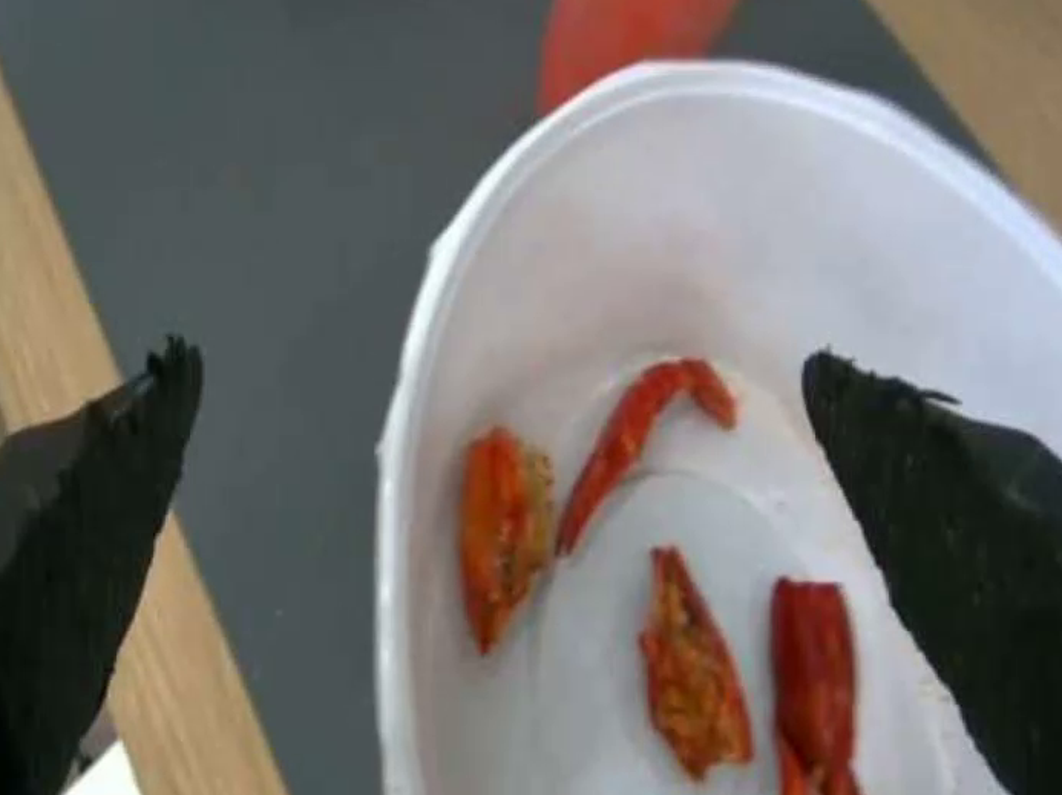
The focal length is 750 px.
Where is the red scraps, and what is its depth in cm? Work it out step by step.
Position in the image: (662, 558)
Edge pixels: (646, 673), (726, 648)
Span in the image = √((726 - 646)² + (673 - 648)²) = 84 px
Physical span ≈ 2.7 cm
Distance from the camera = focal length · physical span / span in the image = 750 · 2.7 / 84 = 24.1 cm
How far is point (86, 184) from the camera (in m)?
0.275
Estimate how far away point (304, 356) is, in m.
0.267
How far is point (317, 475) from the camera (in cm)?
25.3
